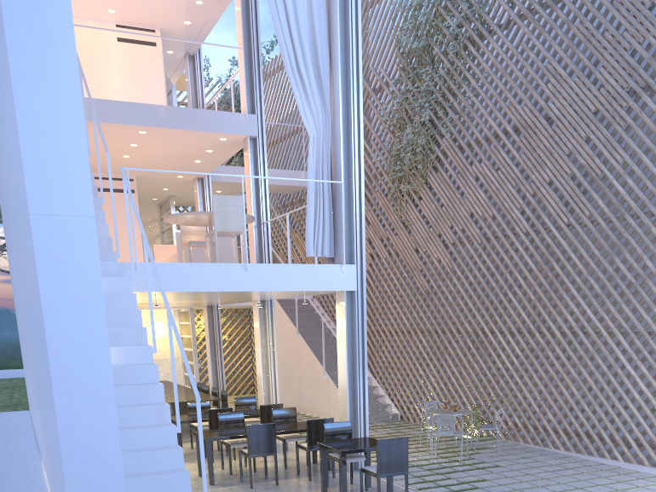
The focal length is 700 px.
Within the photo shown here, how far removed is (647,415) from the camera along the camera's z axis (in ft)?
15.7

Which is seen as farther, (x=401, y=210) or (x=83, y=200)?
(x=401, y=210)

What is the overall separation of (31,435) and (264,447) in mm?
3712

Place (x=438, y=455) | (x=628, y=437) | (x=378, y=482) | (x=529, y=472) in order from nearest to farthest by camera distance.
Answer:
(x=378, y=482)
(x=529, y=472)
(x=628, y=437)
(x=438, y=455)

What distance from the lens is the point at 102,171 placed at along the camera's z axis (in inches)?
315

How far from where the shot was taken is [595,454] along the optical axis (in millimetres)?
5048

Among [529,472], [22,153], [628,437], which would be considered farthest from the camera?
[628,437]

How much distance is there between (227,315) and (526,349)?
5.58 m

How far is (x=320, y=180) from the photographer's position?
4806 millimetres

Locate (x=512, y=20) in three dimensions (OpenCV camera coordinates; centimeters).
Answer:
(143, -163, 635)

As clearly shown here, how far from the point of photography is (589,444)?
511 cm

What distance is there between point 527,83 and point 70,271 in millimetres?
4524

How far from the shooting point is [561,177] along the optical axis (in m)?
5.65

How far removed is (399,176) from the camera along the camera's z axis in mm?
7400

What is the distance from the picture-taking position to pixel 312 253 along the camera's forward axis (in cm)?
486

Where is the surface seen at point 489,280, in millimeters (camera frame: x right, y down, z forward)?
(1374, 279, 6231)

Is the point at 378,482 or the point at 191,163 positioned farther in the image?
the point at 191,163

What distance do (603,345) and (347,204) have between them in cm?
210

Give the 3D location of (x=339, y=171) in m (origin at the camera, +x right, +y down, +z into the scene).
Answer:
(0.08, -0.43, 4.93)

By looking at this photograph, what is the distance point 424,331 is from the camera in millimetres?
6963

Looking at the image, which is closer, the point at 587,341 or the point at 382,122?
the point at 587,341

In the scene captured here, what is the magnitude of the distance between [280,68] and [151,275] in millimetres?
5957

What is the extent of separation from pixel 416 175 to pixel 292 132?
9.02ft
